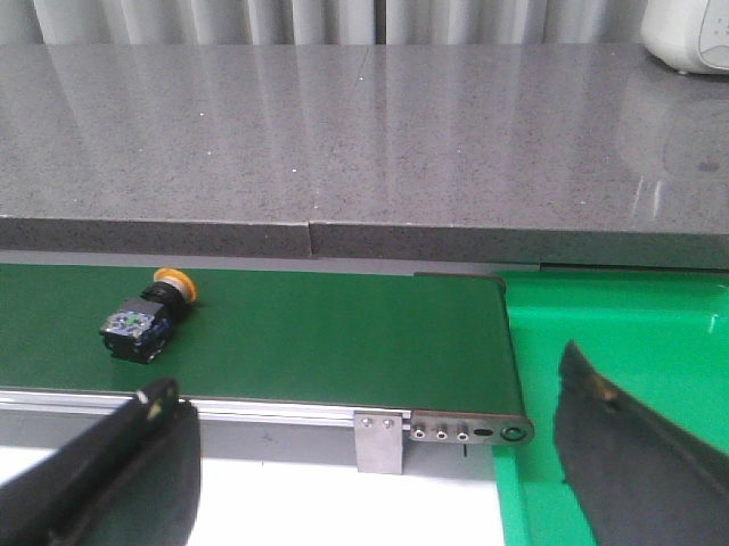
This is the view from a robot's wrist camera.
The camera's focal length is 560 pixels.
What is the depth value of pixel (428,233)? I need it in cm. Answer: about 52.7 cm
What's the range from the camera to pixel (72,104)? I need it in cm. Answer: about 81.2 cm
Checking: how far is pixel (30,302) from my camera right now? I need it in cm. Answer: about 48.6 cm
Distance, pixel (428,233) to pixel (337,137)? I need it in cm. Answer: about 23.2 cm
